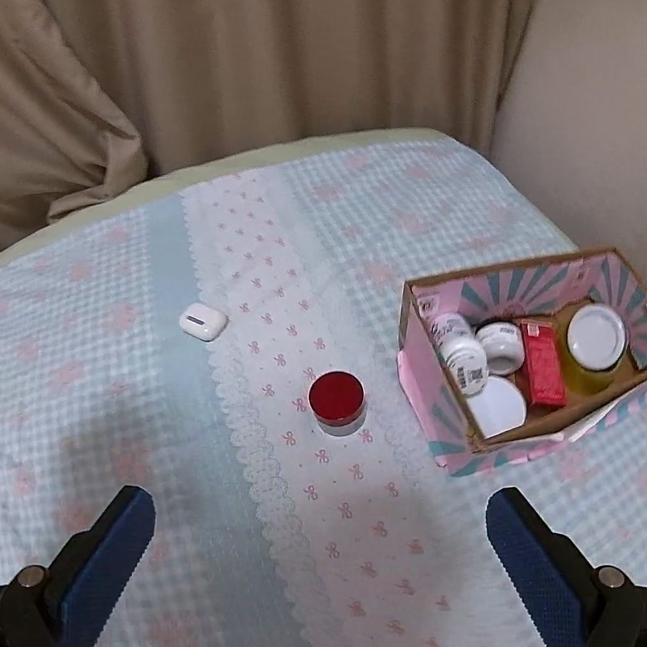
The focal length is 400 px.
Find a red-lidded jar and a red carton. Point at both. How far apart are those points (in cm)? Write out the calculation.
Red-lidded jar: at (336, 402), depth ≈ 36.7 cm
Red carton: at (543, 379), depth ≈ 35.7 cm
Offset in the image plane ≈ 21.4 cm
Depth offset = 36.7 − 35.7 = 1.0 cm
Total distance = √(offset in the image plane² + depth offset²) = √(21.4² + 1.0²) = 21.4 cm
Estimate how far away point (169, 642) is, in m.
0.28
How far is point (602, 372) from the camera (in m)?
0.34
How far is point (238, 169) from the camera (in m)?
0.65
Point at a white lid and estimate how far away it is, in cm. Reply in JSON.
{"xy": [597, 338], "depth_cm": 34.1}
